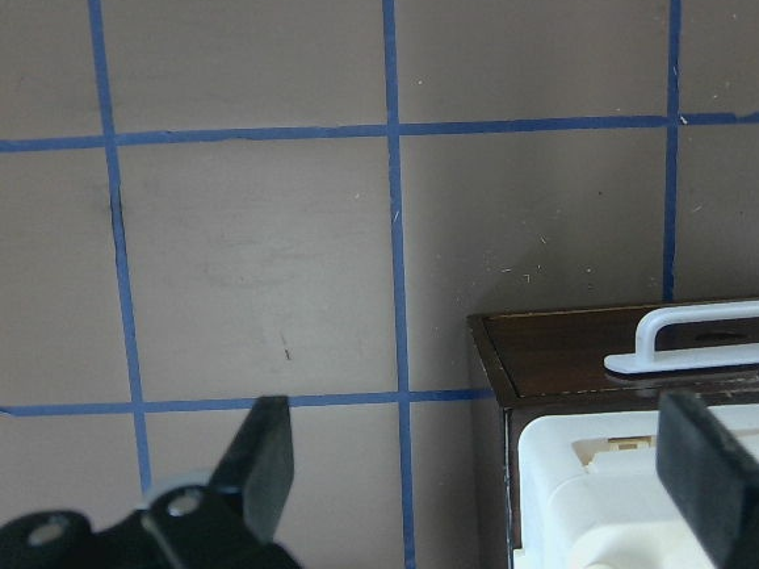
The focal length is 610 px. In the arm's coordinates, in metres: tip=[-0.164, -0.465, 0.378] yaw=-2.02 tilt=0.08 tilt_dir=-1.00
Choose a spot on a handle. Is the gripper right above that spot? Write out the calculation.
Handle: at (646, 359)
Going straight down, the gripper lands at: (435, 238)
Offset right in the image ≈ 0.123 m
Offset up in the image ≈ -0.057 m
Image right, in the arm's axes = (cos(yaw), sin(yaw)) = (cos(-2.02), sin(-2.02)) = (-0.434, -0.901)
Image up, in the arm's axes = (-sin(yaw), cos(yaw)) = (0.901, -0.434)
Move = offset right × image right + offset up × image up = 0.123 × (-0.434, -0.901) + (-0.057) × (0.901, -0.434) = (-0.105, -0.086) m
Target = tip + move = (-0.164, -0.465) + (-0.105, -0.086) = (-0.269, -0.551) m
Length of the move = √((-0.105)² + (-0.086)²) = 0.136 m
Lined up (within 0.02 m)? 0.136 ≥ 0.02, so no
